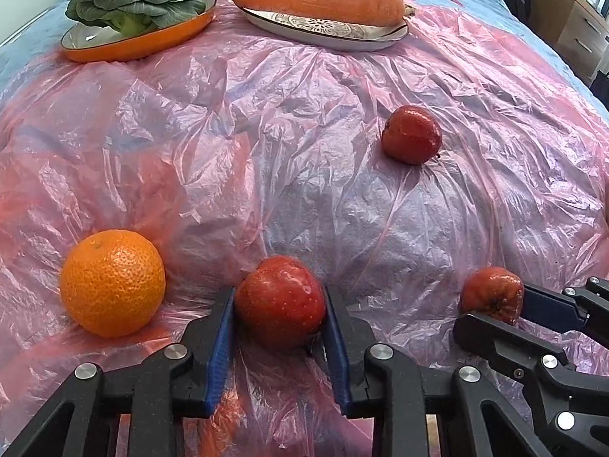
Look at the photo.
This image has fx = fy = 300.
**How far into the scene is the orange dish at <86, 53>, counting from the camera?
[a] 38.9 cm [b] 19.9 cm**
[b]

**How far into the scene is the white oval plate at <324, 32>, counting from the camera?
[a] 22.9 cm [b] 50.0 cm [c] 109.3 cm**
[a]

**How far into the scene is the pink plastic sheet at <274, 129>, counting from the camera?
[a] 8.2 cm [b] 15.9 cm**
[b]

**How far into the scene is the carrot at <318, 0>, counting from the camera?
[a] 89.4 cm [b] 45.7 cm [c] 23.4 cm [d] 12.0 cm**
[c]

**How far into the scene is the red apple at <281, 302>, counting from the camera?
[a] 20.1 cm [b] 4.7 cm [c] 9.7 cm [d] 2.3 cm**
[c]

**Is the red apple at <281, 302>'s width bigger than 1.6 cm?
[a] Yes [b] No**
[a]

